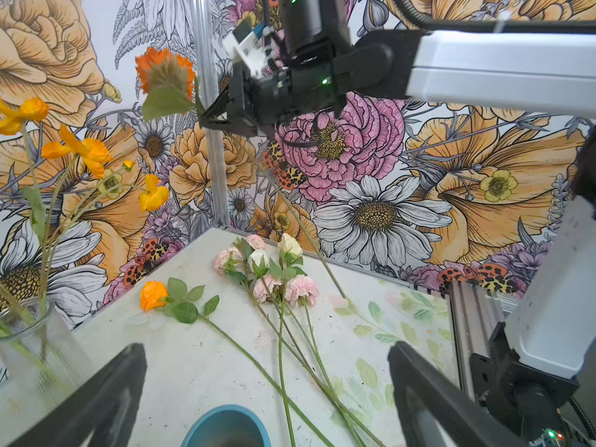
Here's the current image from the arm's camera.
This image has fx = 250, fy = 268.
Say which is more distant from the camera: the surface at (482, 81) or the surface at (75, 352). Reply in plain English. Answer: The surface at (75, 352) is more distant.
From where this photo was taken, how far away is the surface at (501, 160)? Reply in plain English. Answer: The surface at (501, 160) sits about 55.7cm away.
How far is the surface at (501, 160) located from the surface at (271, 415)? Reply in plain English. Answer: Best guess: 62.5cm.
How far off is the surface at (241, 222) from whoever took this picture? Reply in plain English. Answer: The depth is 91.8cm.
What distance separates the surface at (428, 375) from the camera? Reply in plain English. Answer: 8.1cm or so.
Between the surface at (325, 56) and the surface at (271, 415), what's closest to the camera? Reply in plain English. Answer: The surface at (325, 56) sits closer.
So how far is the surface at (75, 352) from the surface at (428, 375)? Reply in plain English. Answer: Approximately 48.3cm.
